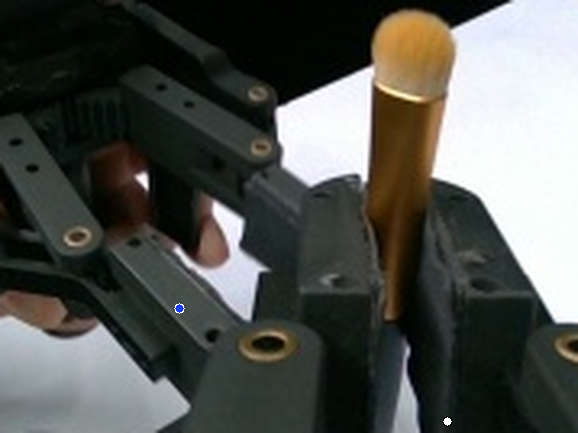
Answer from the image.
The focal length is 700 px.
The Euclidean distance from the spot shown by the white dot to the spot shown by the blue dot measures 0.06m.
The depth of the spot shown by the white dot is 0.08m.
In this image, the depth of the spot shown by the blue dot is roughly 0.13m.
